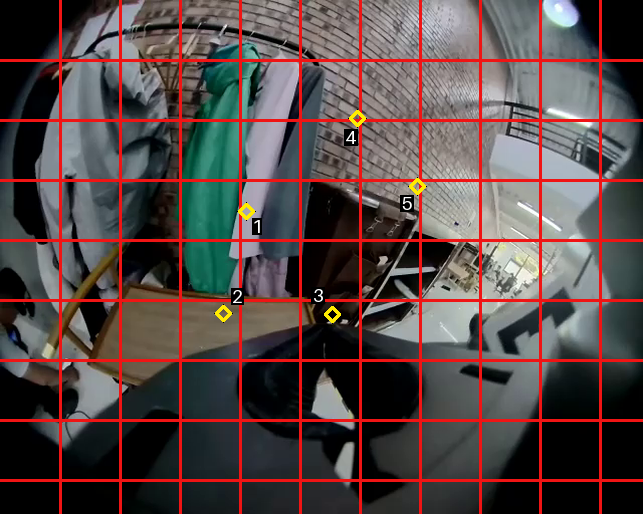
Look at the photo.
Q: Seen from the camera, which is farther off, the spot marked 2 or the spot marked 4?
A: The spot marked 4
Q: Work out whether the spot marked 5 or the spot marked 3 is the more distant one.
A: The spot marked 5
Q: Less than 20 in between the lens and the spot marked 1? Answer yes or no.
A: Yes
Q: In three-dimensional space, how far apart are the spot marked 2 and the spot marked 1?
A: 12.3 in
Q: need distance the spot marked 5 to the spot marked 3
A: 51.1 in
